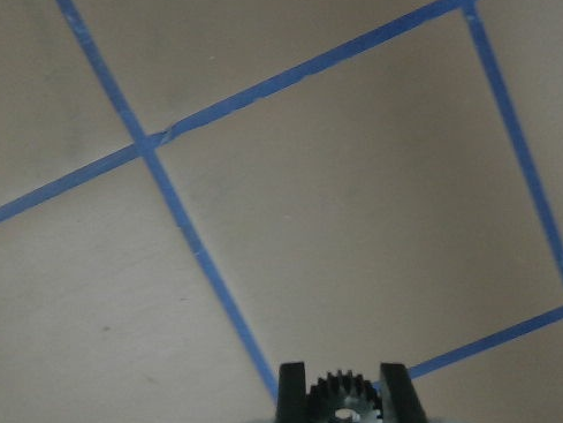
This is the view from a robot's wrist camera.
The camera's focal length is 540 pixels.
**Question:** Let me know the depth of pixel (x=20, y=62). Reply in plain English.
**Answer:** Pixel (x=20, y=62) has a depth from the camera of 36.5 centimeters.

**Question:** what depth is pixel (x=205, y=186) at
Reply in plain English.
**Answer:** Relative to the camera, pixel (x=205, y=186) sits at a depth of 38.1 centimeters.

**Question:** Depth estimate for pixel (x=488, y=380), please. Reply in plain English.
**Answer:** From where the picture was taken, pixel (x=488, y=380) is about 41.1 centimeters away.

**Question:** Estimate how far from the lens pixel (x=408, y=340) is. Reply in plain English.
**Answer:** The distance from the camera to pixel (x=408, y=340) is 40.5 centimeters.

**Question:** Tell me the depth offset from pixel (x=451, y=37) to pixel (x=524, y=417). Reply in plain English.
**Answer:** The difference in camera distance, pixel (x=524, y=417) minus pixel (x=451, y=37), is 6.9 centimeters.

